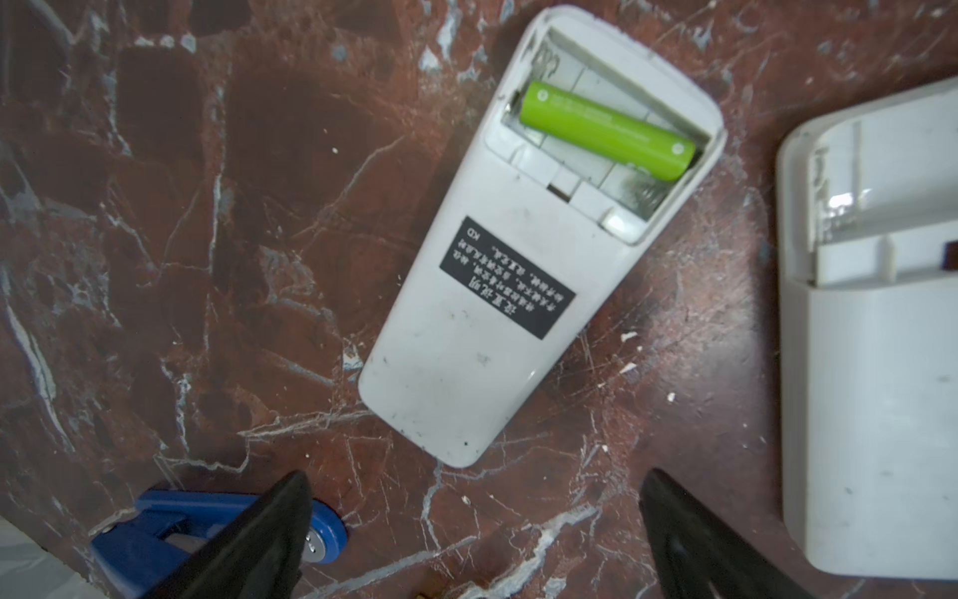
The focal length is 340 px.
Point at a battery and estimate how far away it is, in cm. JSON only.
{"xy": [560, 113], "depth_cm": 8.6}
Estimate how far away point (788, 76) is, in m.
0.083
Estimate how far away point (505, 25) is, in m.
0.094
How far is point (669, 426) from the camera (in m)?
0.118
